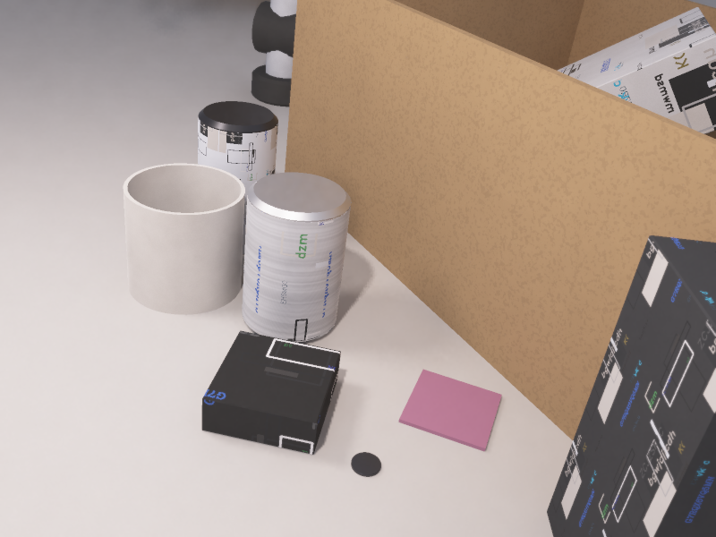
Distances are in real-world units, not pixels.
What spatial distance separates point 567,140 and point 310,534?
0.912ft

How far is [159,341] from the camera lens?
527 millimetres

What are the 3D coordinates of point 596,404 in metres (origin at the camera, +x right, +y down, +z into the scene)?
(0.124, 0.070, 0.375)

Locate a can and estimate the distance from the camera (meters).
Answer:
[294, 255], 0.499 meters

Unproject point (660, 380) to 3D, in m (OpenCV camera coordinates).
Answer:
(0.130, 0.048, 0.310)

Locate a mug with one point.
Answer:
(183,244)

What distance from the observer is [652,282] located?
0.328 metres

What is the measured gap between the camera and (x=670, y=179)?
38.9cm

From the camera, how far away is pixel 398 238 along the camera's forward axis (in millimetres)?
629

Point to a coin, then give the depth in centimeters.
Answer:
(366,464), 44.6 centimeters

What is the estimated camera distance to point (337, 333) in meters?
0.561

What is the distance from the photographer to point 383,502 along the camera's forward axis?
424 millimetres

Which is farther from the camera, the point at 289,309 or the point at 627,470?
the point at 289,309

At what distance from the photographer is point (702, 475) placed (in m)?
0.283

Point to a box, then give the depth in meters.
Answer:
(272, 392), 0.453 meters

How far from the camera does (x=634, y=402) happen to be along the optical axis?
33.3 centimetres

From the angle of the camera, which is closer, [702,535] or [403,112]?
[702,535]

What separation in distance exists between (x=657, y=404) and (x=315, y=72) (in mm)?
495

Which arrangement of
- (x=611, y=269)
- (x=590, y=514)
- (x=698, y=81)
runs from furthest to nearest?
(x=698, y=81), (x=611, y=269), (x=590, y=514)

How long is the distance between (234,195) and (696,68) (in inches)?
14.32

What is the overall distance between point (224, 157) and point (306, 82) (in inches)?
6.89
